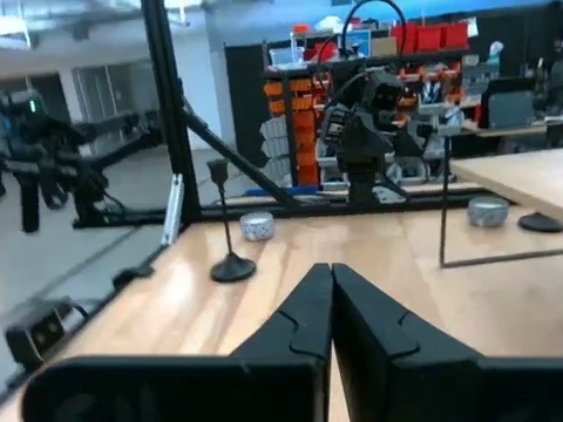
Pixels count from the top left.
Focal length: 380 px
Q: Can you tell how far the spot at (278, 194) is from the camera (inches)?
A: 30.4
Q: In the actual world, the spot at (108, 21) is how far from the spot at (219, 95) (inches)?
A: 65.7
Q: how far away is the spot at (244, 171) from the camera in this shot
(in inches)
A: 30.2
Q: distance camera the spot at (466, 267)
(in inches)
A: 19.9
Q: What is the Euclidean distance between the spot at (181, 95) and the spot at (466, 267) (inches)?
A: 23.3
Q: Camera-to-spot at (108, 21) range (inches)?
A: 195.0
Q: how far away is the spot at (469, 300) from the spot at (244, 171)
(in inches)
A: 19.0
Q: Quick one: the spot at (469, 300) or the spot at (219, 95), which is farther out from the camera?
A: spot at (219, 95)
